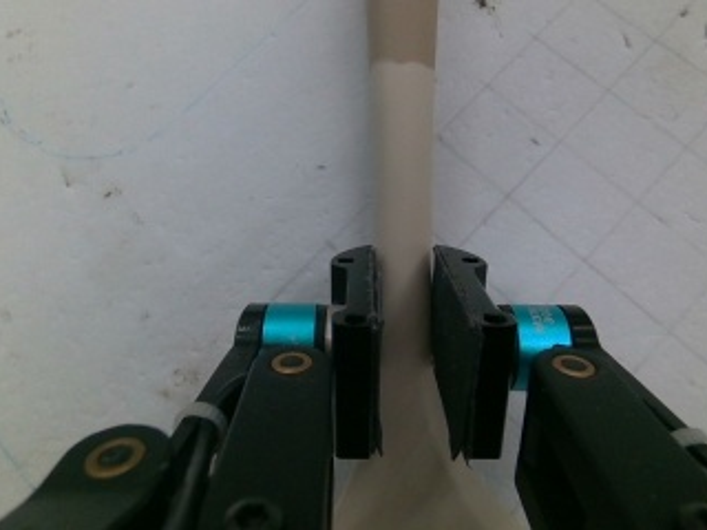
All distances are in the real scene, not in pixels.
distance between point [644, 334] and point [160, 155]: 129 millimeters
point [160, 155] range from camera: 131 millimeters
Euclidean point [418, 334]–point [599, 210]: 57 millimeters
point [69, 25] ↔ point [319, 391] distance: 147 millimeters
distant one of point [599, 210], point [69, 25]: Point [69, 25]
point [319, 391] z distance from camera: 61 millimeters
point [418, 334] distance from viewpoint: 95 millimeters
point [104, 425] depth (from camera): 114 millimeters
